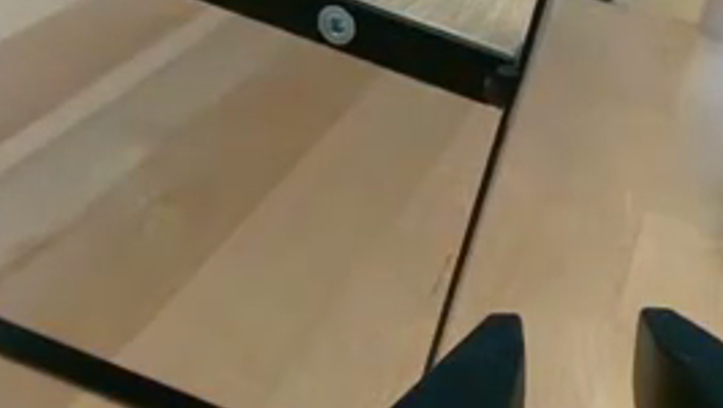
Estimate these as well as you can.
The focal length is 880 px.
between point (x=376, y=80) and point (x=194, y=335) which is further from camera
[1] point (x=194, y=335)
[2] point (x=376, y=80)
2

Point (x=161, y=278): less than 200 mm from camera?
[1] Yes
[2] No
2

Estimate the distance between the camera and point (x=591, y=403).
[1] 289 mm
[2] 616 mm
[3] 135 mm
[4] 1315 mm
1

Give me the range from the camera to point (x=409, y=295).
[1] 75 mm
[2] 154 mm
[3] 317 mm
[4] 654 mm
3

Give the depth of point (x=153, y=341) relative to the camera.
[1] 285 mm
[2] 134 mm
1

Estimate the distance between the camera and point (x=618, y=303).
[1] 330 mm
[2] 171 mm
[3] 89 mm
1

Please give distance of point (x=161, y=278) from point (x=153, y=341).
[1] 50 mm
[2] 15 mm
[3] 28 mm
3

